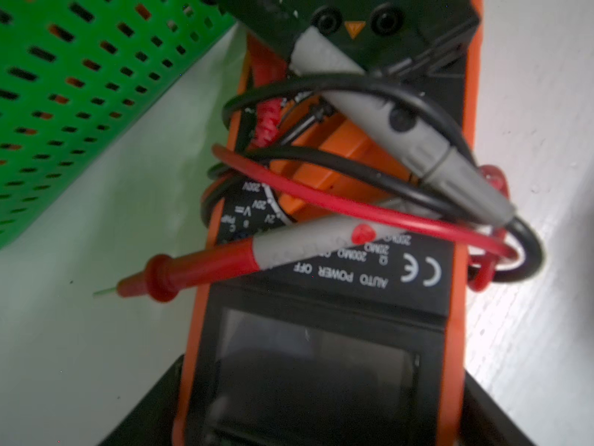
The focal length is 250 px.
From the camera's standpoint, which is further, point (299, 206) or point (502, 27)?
point (502, 27)

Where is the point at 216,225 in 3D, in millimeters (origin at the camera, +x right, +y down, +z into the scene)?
(-25, 1, 80)

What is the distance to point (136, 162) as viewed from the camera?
0.420 ft

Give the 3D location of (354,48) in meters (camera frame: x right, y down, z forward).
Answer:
(0.016, -0.044, 0.066)

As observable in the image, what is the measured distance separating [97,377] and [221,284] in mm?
109

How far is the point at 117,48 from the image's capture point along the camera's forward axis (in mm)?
92

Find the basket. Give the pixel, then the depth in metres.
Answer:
(36,116), 0.094 metres

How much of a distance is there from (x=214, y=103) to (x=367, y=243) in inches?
3.89

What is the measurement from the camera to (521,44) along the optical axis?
97 mm

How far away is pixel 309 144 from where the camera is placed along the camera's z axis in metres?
0.074

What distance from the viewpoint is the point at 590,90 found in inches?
3.64

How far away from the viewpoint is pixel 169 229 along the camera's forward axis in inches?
4.91

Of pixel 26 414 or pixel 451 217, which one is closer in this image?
pixel 451 217

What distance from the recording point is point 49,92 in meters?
0.089

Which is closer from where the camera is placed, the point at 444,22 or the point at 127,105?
the point at 444,22

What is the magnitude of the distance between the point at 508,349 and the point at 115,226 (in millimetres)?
185

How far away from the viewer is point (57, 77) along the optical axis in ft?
0.286

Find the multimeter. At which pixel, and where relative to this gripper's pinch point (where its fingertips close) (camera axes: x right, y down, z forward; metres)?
(346, 278), offset (0.007, -0.035, -0.028)

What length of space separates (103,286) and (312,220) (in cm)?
12.3
